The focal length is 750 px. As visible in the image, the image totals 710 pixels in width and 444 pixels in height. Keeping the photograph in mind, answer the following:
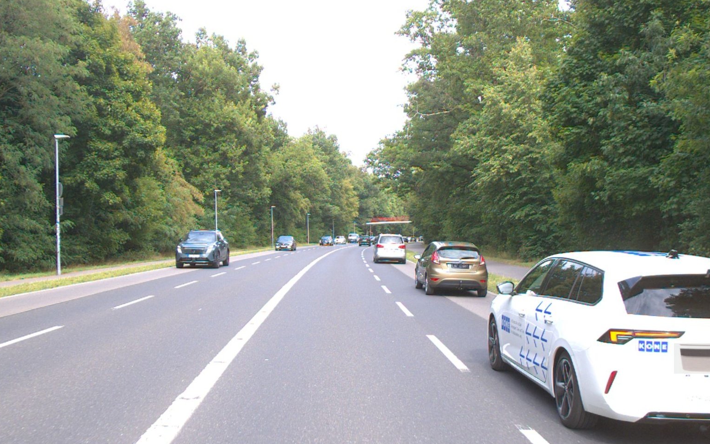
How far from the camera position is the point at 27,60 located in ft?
95.8

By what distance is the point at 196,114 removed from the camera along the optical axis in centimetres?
7075

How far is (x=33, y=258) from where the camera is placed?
3285 cm

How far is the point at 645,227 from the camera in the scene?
36151 mm

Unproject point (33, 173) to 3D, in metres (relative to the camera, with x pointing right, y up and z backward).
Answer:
(-13.53, 1.95, -30.94)

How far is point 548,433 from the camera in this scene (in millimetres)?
6243

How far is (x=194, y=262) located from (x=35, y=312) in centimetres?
1930

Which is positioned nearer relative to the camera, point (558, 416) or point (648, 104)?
point (558, 416)

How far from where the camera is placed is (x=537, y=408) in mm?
6966

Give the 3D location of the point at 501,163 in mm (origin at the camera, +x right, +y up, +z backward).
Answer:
(8079, 3067, -41805)

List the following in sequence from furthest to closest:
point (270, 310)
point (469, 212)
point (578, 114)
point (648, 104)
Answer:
point (469, 212) → point (578, 114) → point (648, 104) → point (270, 310)

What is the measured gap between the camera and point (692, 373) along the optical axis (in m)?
4.96

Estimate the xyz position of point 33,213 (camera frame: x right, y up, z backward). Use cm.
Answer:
(-1519, 40, -3472)

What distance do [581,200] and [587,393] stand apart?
2888cm

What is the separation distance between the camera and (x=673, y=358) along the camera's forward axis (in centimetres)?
495

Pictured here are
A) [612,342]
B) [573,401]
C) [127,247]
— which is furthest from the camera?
[127,247]

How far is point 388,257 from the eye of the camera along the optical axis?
43.3m

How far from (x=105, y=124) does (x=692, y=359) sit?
120 ft

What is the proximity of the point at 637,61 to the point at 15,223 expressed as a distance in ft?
85.2

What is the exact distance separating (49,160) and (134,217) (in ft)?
45.4

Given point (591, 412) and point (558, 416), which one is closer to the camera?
point (591, 412)

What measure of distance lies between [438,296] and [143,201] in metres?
31.8

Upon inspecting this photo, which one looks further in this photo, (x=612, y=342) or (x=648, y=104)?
(x=648, y=104)
